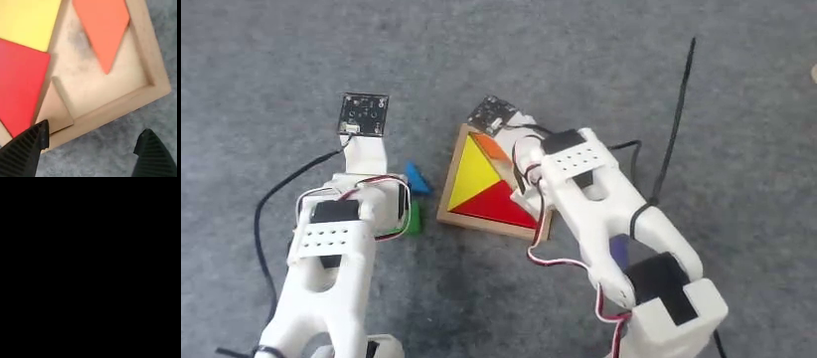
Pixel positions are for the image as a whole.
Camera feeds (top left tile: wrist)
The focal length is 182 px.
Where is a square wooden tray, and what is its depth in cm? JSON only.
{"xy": [112, 106], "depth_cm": 12.6}
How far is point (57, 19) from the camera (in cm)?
11.0
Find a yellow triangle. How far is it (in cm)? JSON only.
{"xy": [9, 16], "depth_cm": 10.1}
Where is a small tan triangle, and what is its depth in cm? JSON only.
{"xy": [54, 110], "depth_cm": 12.6}
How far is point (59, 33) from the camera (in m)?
0.112
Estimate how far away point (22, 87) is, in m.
0.115
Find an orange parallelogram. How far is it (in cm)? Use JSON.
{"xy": [102, 24], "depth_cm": 10.6}
